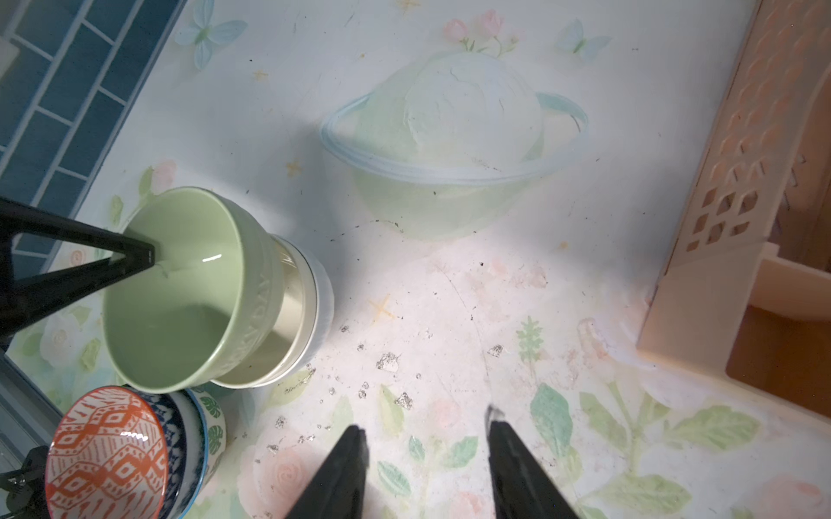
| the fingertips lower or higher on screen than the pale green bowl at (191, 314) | Lower. |
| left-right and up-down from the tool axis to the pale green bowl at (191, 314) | Left 16.7 centimeters, then down 3.6 centimeters. |
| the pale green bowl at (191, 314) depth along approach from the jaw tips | 11.3 centimeters. |
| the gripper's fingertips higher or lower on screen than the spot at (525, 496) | Higher. |
